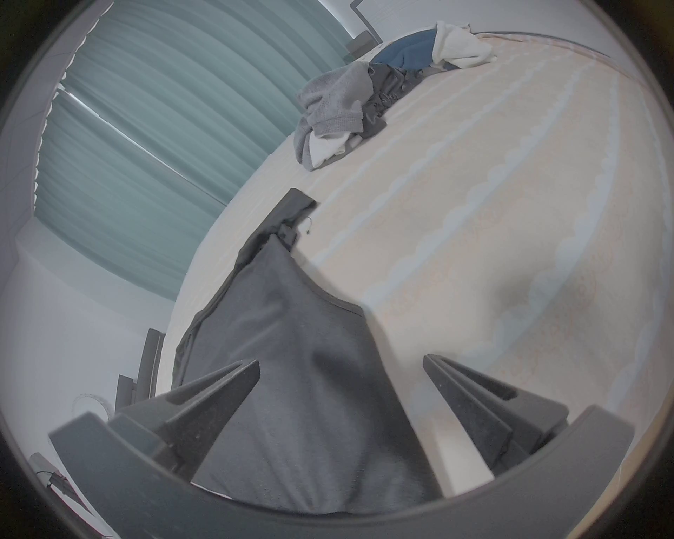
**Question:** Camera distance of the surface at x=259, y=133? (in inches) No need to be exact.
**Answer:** Around 43 in.

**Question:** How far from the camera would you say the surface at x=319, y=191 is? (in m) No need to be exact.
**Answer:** It's roughly 0.26 m from the lens.

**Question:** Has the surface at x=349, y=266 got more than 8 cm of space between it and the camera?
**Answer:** Yep.

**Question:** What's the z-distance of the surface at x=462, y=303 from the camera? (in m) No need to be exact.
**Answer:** 0.09 m.

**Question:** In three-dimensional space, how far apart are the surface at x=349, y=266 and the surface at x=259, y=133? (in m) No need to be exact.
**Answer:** That's roughly 1.50 m.

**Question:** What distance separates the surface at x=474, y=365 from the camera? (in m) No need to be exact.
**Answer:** The camera is 0.07 m from the surface at x=474, y=365.

